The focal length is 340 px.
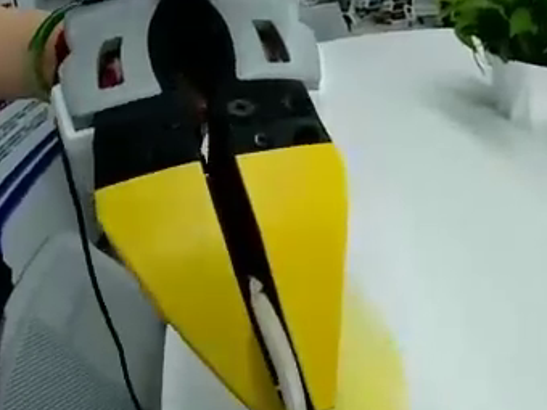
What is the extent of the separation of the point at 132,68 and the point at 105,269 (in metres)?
0.329

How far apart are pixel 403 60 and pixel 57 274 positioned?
3.635 feet

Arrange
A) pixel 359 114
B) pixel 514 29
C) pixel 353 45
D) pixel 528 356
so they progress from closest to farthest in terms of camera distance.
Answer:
1. pixel 528 356
2. pixel 514 29
3. pixel 359 114
4. pixel 353 45

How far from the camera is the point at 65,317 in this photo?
0.275 meters

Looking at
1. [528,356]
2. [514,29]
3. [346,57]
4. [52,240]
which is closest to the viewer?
[528,356]

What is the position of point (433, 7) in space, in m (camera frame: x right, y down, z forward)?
(2.346, -3.398, 4.451)

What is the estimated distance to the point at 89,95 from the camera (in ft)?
0.237

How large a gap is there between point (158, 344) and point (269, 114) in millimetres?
354

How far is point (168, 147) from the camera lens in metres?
0.071

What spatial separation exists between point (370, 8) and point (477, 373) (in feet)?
19.743

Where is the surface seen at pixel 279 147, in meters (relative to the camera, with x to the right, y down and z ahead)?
(0.001, -0.013, 0.077)

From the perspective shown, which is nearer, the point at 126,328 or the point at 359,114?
the point at 126,328

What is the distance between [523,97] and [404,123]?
0.797 ft

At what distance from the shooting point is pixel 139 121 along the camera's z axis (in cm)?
7.3

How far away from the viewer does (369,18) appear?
197.01 inches

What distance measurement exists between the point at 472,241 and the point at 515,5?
17.06 inches

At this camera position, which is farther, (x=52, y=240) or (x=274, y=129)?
(x=52, y=240)

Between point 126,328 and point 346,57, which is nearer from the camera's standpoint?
point 126,328

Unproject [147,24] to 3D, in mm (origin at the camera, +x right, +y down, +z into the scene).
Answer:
(-39, -54, 85)

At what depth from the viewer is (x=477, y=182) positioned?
411 mm

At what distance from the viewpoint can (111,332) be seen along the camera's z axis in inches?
12.16

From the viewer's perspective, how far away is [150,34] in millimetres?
86

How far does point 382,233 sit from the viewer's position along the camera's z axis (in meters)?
0.382
